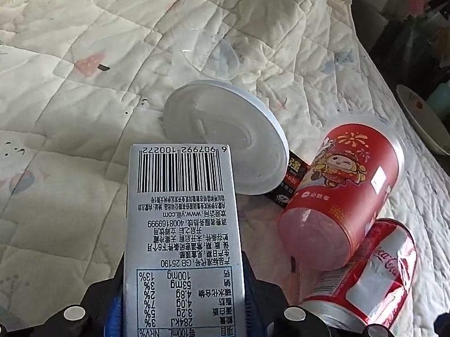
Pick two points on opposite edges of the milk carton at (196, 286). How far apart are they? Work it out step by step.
Real size ≈ 4.0 cm
Opposite edges: (123, 286), (244, 286)
Size in the image = 244 - 123 = 121 px
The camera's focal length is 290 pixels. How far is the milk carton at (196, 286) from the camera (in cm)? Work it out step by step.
Depth = focal length × real size / size in the image = 290 × 4.0 / 121 = 9.6 cm
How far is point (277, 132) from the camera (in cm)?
15.8
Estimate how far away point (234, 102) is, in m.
0.158
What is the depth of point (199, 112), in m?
0.180
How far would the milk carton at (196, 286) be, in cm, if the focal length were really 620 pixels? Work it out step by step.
Depth = focal length × real size / size in the image = 620 × 4.0 / 121 = 20.5 cm
